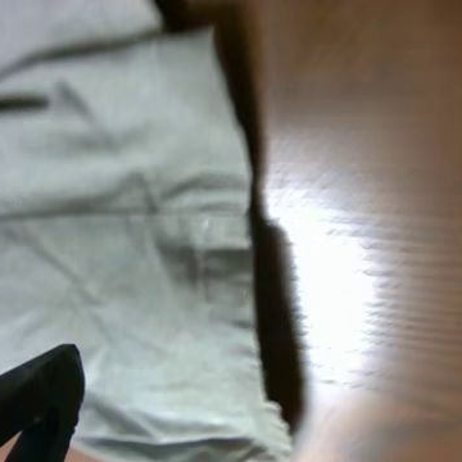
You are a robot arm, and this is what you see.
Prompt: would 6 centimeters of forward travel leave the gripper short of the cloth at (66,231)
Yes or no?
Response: yes

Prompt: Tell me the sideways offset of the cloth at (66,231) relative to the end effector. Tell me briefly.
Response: Best guess: 10.3 centimeters left.

